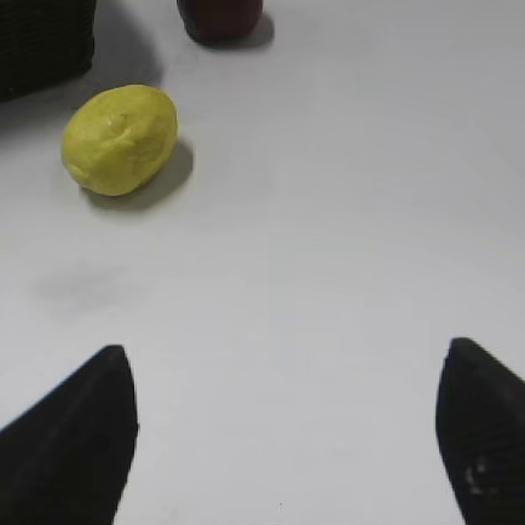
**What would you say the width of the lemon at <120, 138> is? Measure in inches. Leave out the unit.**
4

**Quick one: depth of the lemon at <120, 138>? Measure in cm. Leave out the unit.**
40

